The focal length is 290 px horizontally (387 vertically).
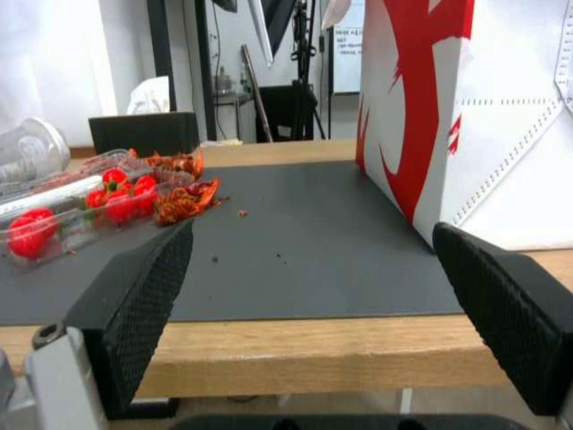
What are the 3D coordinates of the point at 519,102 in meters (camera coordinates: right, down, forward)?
(0.182, -0.067, 0.226)

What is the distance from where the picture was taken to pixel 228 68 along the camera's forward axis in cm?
271.6

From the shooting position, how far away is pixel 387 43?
0.327m

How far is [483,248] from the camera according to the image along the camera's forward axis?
9.5cm

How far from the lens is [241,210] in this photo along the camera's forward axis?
38.4cm

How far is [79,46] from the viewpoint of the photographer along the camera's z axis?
2.326 feet

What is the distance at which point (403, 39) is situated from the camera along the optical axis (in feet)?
0.947

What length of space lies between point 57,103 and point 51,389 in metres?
0.919

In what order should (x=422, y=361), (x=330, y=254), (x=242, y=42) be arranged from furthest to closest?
1. (x=242, y=42)
2. (x=330, y=254)
3. (x=422, y=361)

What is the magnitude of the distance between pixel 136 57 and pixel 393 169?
880 mm

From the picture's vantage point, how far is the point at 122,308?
0.078 metres

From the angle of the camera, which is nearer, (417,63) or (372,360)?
(372,360)

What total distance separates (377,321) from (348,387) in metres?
0.040

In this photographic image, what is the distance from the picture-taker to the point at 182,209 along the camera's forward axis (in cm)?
37.0

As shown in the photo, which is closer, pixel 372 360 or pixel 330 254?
pixel 372 360

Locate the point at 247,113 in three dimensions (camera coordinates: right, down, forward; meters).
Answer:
(-0.358, -0.656, 2.468)

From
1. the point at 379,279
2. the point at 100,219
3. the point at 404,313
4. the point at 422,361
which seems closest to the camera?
the point at 422,361

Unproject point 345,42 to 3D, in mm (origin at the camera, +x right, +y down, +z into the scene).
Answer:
(477, -1105, 2442)

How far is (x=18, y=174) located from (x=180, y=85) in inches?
27.76

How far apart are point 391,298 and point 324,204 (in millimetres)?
175

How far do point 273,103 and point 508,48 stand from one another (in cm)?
259.6

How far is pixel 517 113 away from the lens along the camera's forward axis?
8.99 inches
